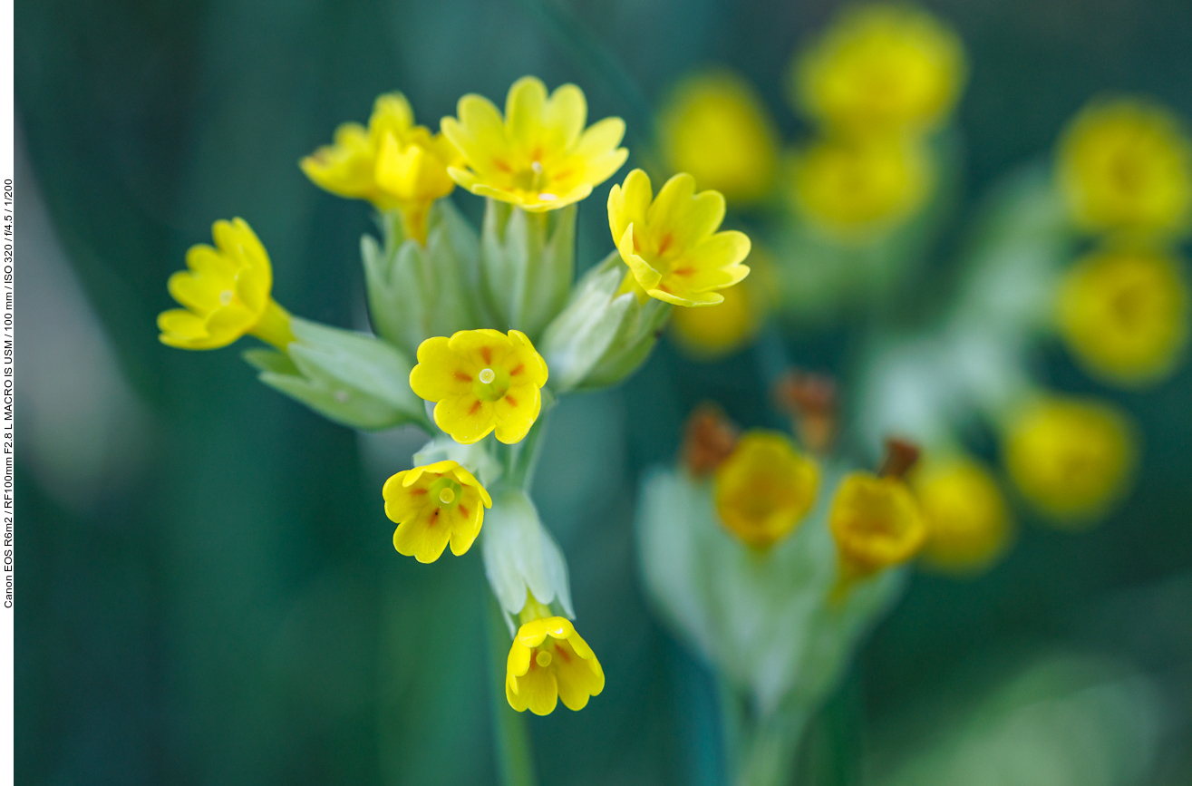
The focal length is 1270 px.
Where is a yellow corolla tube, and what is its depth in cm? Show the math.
Position in the image: (533, 146)
Edge pixels: (445, 134), (628, 153)
Apparent size = sqrt((628 - 445)^2 + (153 - 134)^2) = 184 px
Actual size ≈ 1.3 cm
Distance from the camera = focal length * actual size / apparent size = 1270 * 1.3 / 184 = 9.0 cm
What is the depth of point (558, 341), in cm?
9.0
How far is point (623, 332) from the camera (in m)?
0.086
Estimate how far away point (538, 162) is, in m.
0.090
